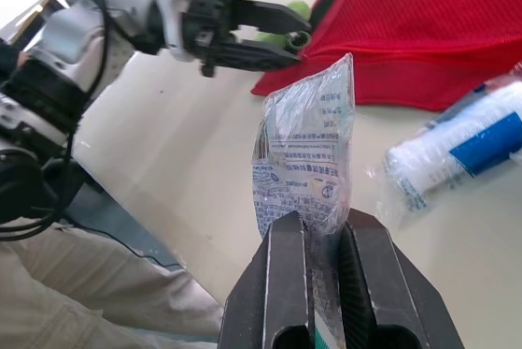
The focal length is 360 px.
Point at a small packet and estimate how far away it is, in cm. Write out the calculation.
Location: (474, 136)
Edges: (442, 113), (482, 172)
Apparent size = sqrt((482 - 442)**2 + (172 - 113)**2) = 71 px
Actual size ~ 4.3 cm
Distance from the camera = focal length * actual size / apparent size = 360 * 4.3 / 71 = 21.8 cm
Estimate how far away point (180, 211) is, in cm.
36.8
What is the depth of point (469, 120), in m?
0.208
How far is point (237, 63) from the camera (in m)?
0.339
